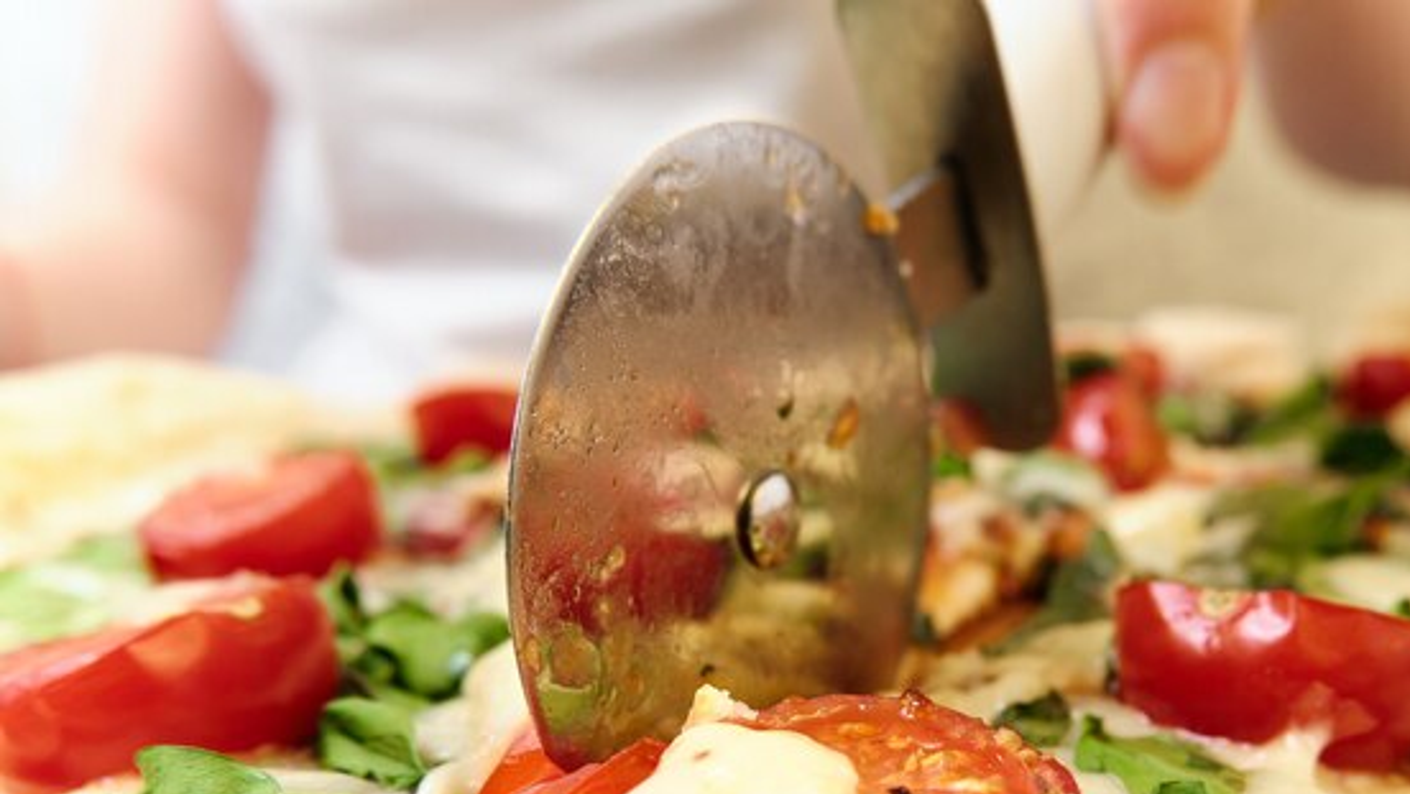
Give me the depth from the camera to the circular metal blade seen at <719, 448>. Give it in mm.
242 mm
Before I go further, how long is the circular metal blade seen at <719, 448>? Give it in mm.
60 mm
